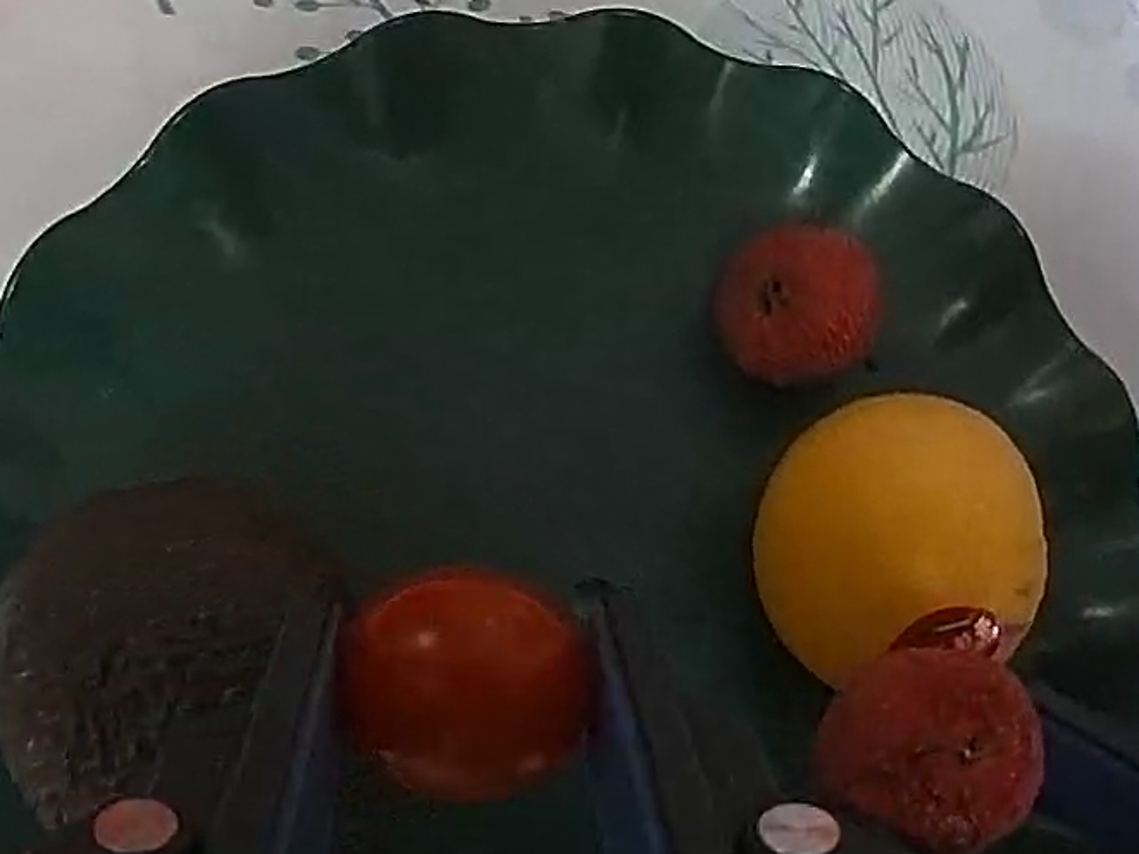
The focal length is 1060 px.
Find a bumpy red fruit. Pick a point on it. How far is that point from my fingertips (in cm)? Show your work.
Where the fingertips would meet: pixel (446, 639), depth: about 13.1 cm
Bumpy red fruit: pixel (796, 300), depth: about 19.4 cm
Ahead = object depth - fingertip depth = 19.4 - 13.1 = 6.3 cm
Right of the fingertips: about 6.6 cm
Down from the fingertips: about -4.7 cm
Distance = sqrt(ahead^2 + right^2 + down^2) = sqrt(6.3^2 + 6.6^2 + (-4.7)^2) = 10.3 cm
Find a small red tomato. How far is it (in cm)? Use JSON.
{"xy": [469, 682], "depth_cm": 10.7}
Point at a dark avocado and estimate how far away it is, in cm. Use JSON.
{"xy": [155, 644], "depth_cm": 14.0}
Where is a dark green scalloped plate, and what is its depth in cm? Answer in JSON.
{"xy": [423, 266], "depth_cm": 21.5}
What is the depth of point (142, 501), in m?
0.152
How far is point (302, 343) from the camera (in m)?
0.209
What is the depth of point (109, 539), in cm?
14.6
